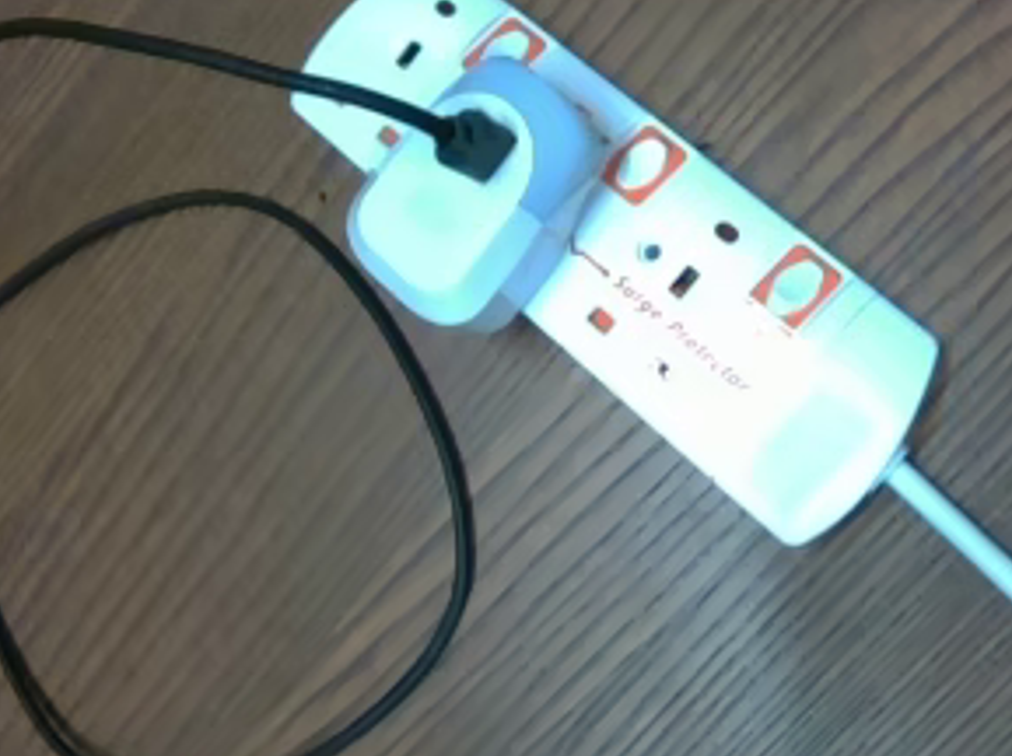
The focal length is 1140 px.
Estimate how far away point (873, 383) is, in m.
0.29
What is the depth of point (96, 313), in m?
0.40
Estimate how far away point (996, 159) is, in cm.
30.5
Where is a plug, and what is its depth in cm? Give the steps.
Location: (470, 201)
Edge pixels: (393, 295), (574, 105)
Size in pixels = √((574 - 393)² + (295 - 105)²) = 262 px
True size ≈ 6.8 cm
Distance from the camera = focal length × true size / size in pixels = 1140 × 6.8 / 262 = 29.6 cm
